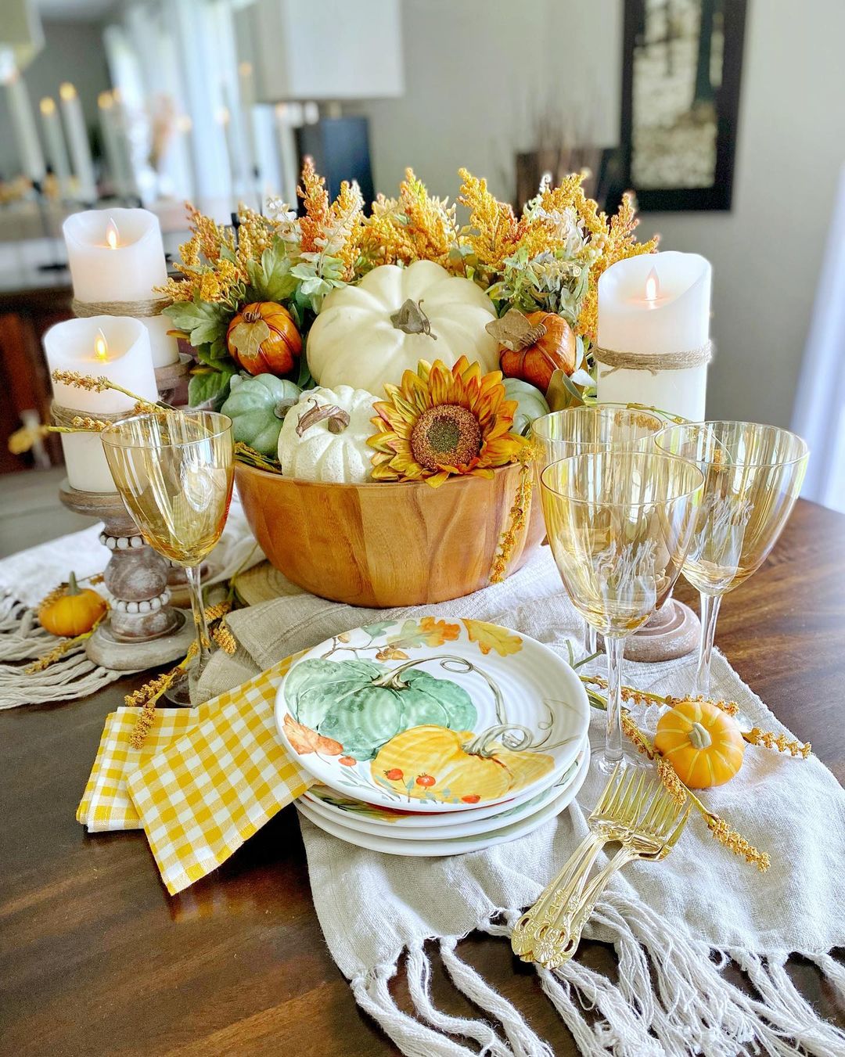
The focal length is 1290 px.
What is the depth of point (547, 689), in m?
0.933
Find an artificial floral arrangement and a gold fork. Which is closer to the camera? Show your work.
Artificial floral arrangement: pixel (393, 325), depth ≈ 113.5 cm
Gold fork: pixel (580, 860), depth ≈ 81.1 cm
Depths: 81.1 < 113.5
Closer to the camera: gold fork
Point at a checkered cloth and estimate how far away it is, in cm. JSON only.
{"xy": [195, 778], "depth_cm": 90.2}
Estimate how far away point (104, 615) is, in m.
1.160
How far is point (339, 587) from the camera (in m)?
1.073
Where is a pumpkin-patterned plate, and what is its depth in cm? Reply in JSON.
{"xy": [433, 713], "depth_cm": 92.2}
